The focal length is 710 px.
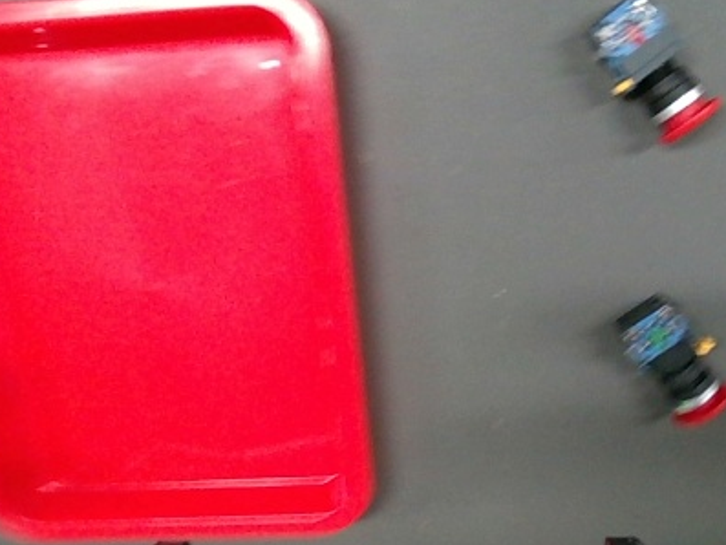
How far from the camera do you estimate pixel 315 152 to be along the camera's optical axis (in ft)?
1.366

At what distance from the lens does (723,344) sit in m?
0.413

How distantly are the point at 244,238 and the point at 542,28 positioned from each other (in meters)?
0.215

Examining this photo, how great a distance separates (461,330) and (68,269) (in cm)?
25.2

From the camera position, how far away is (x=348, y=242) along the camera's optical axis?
429 millimetres

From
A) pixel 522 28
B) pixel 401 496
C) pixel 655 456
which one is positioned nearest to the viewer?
pixel 522 28

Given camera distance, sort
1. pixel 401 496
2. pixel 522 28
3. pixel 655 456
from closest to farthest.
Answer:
1. pixel 522 28
2. pixel 655 456
3. pixel 401 496

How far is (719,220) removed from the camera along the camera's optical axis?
400 mm

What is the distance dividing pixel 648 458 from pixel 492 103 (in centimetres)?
24.4

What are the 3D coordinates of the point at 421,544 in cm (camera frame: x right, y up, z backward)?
(4.0, -18.5, -47.2)

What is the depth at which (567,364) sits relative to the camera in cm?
43.2

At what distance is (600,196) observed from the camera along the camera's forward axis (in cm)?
41.0

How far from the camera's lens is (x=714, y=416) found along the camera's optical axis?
0.422m

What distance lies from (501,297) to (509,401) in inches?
2.70

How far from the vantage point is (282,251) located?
1.467ft

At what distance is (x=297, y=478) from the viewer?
0.476m

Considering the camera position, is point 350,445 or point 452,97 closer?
point 452,97

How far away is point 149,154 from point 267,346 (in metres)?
0.137

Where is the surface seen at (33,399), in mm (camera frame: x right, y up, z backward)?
(-219, -86, -497)

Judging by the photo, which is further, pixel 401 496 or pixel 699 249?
pixel 401 496

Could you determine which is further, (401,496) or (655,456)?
(401,496)

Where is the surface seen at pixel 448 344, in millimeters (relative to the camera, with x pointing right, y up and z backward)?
(54, -46, -442)

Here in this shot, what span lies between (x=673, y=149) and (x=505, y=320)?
0.464 ft
